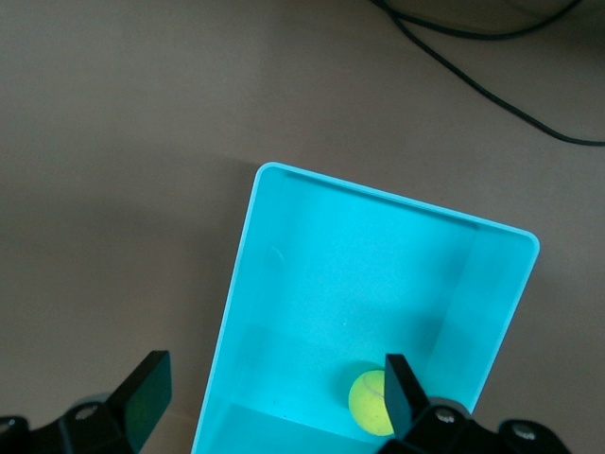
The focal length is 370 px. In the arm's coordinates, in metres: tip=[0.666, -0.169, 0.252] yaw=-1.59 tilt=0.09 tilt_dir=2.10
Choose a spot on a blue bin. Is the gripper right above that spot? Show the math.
Blue bin: at (354, 273)
Spot straight below the gripper: (310, 245)
Gap right in the picture: about 0.049 m
Gap up in the picture: about -0.033 m
Picture right, in the arm's axes = (cos(yaw), sin(yaw)) = (cos(-1.59), sin(-1.59)) = (-0.019, -1.000)
Picture up, in the arm's axes = (-sin(yaw), cos(yaw)) = (1.000, -0.019)
Move = gap right * picture right + gap up * picture up = 0.049 * (-0.019, -1.000) + (-0.033) * (1.000, -0.019) = (-0.034, -0.048) m
Target = tip + move = (0.666, -0.169) + (-0.034, -0.048) = (0.632, -0.217) m
Distance to move = sqrt((-0.034)^2 + (-0.048)^2) = 0.059 m
Lined up (within 0.02 m)? 0.059 >= 0.02, so no
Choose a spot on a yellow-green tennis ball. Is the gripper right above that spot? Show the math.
Yellow-green tennis ball: at (366, 394)
Spot straight below the gripper: (310, 245)
Gap right in the picture: about 0.061 m
Gap up in the picture: about -0.155 m
Picture right, in the arm's axes = (cos(yaw), sin(yaw)) = (cos(-1.59), sin(-1.59)) = (-0.019, -1.000)
Picture up, in the arm's axes = (-sin(yaw), cos(yaw)) = (1.000, -0.019)
Move = gap right * picture right + gap up * picture up = 0.061 * (-0.019, -1.000) + (-0.155) * (1.000, -0.019) = (-0.156, -0.058) m
Target = tip + move = (0.666, -0.169) + (-0.156, -0.058) = (0.510, -0.227) m
Distance to move = sqrt((-0.156)^2 + (-0.058)^2) = 0.166 m
Lined up (within 0.02 m)? 0.166 >= 0.02, so no
